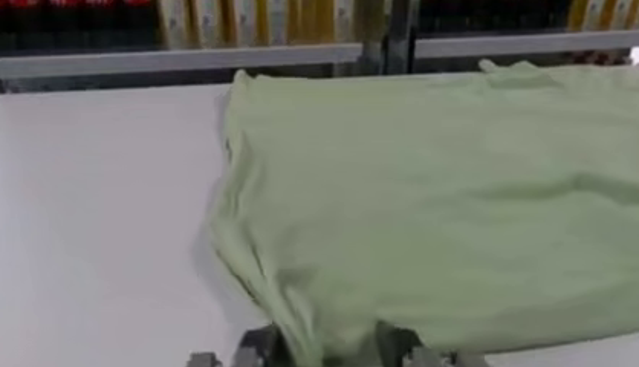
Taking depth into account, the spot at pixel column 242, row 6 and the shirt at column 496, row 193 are 0.844 m apart.
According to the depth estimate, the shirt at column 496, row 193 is 0.371 m from the camera.
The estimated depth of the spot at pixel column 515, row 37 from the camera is 1.216 m.
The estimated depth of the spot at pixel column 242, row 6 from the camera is 1.070 m.
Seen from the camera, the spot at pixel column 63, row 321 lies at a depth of 0.248 m.
